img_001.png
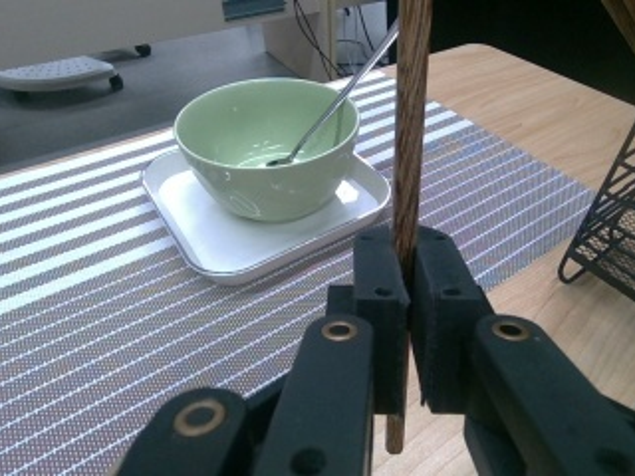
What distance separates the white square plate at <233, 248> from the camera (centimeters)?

29.4

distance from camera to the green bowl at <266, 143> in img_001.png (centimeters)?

34.3

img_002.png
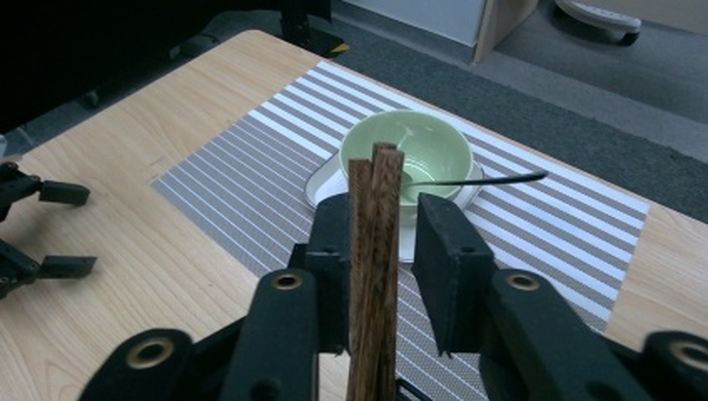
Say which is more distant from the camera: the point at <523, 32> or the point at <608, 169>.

point at <523, 32>

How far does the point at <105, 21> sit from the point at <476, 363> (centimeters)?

157.9

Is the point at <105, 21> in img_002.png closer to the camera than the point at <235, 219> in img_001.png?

No

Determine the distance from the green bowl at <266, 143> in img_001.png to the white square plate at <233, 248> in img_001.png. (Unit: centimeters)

9.6

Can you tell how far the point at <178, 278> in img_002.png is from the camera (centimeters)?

34.2

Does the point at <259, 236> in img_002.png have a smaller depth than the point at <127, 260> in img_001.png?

No

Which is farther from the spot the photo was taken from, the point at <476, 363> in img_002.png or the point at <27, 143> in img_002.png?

point at <27, 143> in img_002.png

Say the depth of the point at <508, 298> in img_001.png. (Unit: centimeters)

25.7

